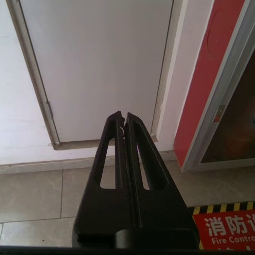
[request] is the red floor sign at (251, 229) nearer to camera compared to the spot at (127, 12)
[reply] Nope
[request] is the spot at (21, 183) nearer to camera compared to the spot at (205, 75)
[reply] Nope
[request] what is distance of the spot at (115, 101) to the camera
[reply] About 107.8 cm
